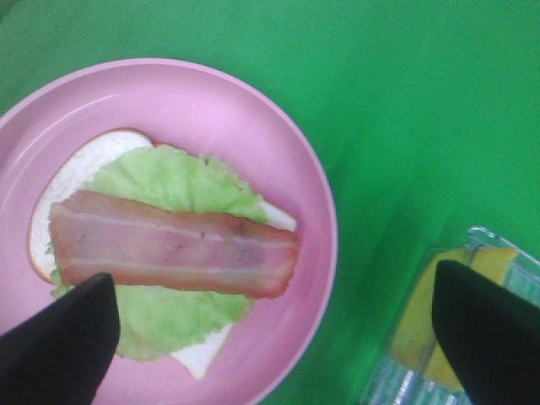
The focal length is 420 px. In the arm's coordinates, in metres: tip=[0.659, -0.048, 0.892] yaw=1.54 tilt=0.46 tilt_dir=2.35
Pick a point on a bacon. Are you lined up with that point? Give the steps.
Bacon: at (147, 245)
Going straight down, the gripper lands at: (193, 235)
Offset right in the picture ≈ -0.025 m
Offset up in the picture ≈ -0.005 m
Picture right, in the arm's axes = (cos(yaw), sin(yaw)) = (cos(1.54), sin(1.54)) = (0.031, 1.000)
Picture up, in the arm's axes = (-sin(yaw), cos(yaw)) = (-1.000, 0.031)
Move = offset right * picture right + offset up * picture up = -0.025 * (0.031, 1.000) + (-0.005) * (-1.000, 0.031) = (0.004, -0.025) m
New position = tip + move = (0.659, -0.048) + (0.004, -0.025) = (0.663, -0.073) m
Length of the move = sqrt(0.004^2 + (-0.025)^2) = 0.025 m
Lined up (within 0.02 m)? 0.025 >= 0.02, so no
